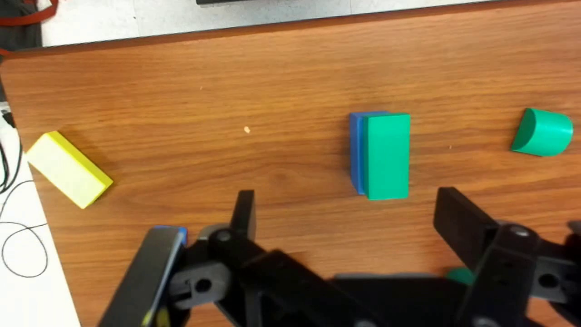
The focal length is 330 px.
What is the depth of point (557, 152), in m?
0.26
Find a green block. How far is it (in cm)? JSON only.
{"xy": [386, 127], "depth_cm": 22.5}
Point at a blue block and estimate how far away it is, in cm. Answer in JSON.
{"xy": [356, 116], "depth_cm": 24.9}
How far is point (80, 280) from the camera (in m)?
0.32
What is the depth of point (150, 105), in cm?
26.9
